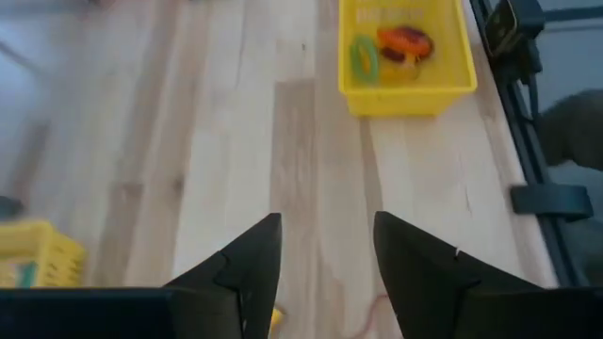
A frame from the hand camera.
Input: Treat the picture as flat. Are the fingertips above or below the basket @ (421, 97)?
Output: Below.
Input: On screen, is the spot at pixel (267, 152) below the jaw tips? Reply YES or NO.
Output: NO.
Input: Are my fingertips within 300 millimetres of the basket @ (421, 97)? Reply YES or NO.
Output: YES.
